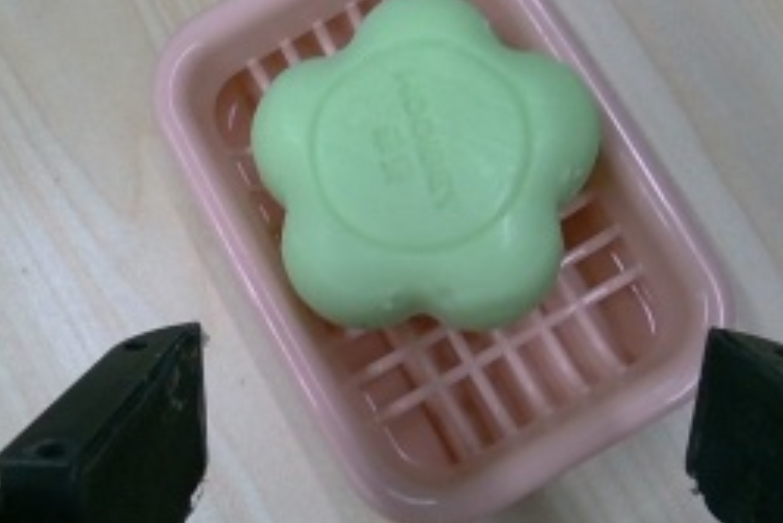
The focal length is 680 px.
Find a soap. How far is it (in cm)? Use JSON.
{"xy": [421, 158], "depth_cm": 11.7}
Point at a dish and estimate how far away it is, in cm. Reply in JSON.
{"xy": [186, 79], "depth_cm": 14.4}
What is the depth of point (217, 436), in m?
0.168
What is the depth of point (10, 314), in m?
0.177
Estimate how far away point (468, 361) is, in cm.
14.7
